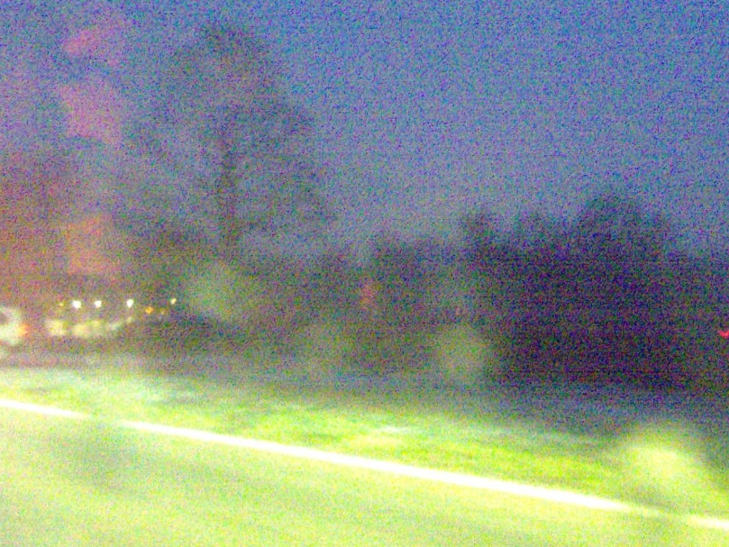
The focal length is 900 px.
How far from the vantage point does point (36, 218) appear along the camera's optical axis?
43.0m

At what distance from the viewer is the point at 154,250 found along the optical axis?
160 ft

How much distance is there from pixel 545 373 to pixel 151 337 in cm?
2532

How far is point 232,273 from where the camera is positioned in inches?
1955

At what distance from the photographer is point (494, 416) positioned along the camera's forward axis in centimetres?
1328

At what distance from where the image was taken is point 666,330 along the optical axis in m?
22.8

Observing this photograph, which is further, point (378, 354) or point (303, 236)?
point (303, 236)

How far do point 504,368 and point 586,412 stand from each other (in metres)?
11.8

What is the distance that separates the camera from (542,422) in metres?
12.7

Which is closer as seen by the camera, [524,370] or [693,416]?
[693,416]

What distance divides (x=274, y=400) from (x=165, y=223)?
1302 inches

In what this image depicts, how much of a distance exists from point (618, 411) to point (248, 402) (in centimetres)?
634

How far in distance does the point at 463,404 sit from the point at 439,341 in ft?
40.9

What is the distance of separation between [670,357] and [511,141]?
2214cm

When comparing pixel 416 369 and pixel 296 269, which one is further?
pixel 296 269

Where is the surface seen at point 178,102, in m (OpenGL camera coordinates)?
(-10.11, 9.28, -52.48)

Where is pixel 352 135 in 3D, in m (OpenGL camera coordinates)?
(-0.03, 0.41, -2.76)

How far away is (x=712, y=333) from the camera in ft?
73.6

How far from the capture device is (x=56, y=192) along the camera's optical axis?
4388 centimetres

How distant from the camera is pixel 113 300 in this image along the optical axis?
43695 mm

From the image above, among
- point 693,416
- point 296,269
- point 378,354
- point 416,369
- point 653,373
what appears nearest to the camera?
point 693,416

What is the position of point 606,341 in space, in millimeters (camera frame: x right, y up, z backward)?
(7132, -1953, -25682)

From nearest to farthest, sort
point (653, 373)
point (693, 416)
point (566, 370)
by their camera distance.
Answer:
point (693, 416) → point (653, 373) → point (566, 370)
